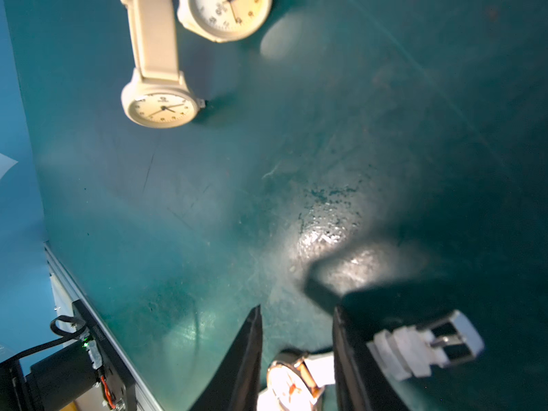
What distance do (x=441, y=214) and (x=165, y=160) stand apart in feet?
0.542

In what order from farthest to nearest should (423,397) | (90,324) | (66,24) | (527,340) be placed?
1. (90,324)
2. (66,24)
3. (423,397)
4. (527,340)

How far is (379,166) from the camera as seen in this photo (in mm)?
79

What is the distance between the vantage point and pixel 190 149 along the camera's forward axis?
14.6 cm

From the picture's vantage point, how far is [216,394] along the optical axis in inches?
2.72

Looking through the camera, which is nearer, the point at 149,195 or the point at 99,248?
the point at 149,195

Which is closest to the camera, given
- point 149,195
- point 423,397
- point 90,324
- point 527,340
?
point 527,340

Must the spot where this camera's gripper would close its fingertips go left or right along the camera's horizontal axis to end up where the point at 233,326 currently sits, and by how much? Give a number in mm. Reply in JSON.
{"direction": "left", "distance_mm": 34}

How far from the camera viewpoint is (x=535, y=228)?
5.7 centimetres

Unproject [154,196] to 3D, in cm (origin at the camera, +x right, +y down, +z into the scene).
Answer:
(-9.1, -0.7, 18.7)

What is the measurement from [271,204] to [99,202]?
0.246 meters

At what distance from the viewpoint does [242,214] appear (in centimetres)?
12.9

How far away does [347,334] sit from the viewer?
87 mm

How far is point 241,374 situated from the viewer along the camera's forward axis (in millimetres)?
76

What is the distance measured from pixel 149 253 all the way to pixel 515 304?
0.232m

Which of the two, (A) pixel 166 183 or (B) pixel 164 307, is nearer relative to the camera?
(A) pixel 166 183

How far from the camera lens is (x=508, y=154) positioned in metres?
0.057

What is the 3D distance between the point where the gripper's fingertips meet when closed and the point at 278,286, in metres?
0.025

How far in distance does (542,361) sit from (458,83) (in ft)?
0.255

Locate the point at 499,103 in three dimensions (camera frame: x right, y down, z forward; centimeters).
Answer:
(6.1, -2.6, 5.6)

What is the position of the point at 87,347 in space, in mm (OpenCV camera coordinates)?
(-251, 179, 345)

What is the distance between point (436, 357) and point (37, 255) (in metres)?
0.699

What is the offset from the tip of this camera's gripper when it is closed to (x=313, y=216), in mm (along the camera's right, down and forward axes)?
(9, -41, 3)

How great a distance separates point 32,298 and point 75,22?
0.568 meters

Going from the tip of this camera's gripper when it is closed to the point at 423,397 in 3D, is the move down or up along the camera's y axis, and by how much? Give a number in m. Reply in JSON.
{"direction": "down", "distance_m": 0.020}

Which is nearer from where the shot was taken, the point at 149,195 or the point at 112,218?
the point at 149,195

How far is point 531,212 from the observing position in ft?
0.186
